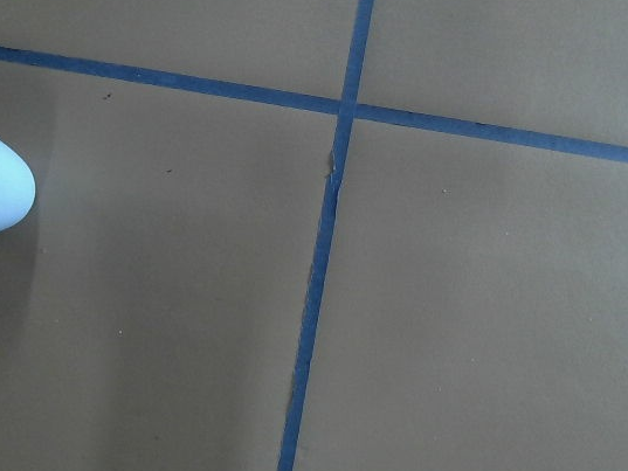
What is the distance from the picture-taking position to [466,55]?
36.1cm

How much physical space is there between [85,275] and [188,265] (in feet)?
0.226

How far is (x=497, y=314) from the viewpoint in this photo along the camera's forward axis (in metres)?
0.356

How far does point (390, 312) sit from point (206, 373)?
0.420ft

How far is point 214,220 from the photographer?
1.179 feet

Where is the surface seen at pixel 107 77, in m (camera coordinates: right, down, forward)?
(-0.138, -0.106, 0.362)

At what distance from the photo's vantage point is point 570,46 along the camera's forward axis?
0.360 metres

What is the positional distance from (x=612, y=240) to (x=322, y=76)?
220mm

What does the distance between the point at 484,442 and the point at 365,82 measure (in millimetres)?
251

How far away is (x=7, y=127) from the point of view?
36.2cm

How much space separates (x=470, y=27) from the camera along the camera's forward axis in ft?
1.185

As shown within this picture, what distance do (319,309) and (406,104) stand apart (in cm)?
14.7

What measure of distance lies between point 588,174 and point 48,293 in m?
0.367

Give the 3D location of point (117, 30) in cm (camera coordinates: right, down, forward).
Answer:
(-13.1, -13.7, 36.3)

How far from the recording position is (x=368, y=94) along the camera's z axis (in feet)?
1.184

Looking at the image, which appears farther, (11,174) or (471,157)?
(471,157)

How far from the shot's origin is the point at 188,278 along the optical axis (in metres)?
0.359

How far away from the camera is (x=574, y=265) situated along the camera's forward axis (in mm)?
357

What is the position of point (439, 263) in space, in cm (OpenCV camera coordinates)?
(8.3, 1.9, 35.8)

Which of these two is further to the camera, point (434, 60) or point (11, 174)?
point (434, 60)
